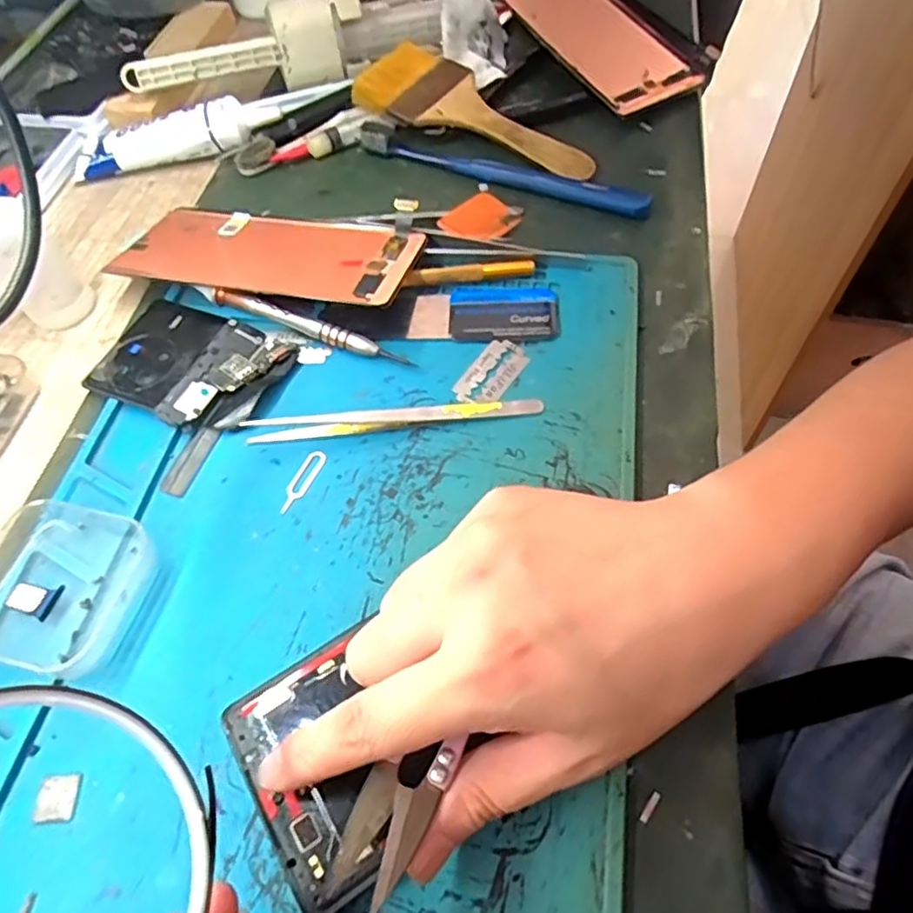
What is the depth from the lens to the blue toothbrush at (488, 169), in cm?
39.3
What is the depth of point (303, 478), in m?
0.285
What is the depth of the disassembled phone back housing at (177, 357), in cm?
32.2
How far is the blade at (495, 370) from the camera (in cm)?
31.4
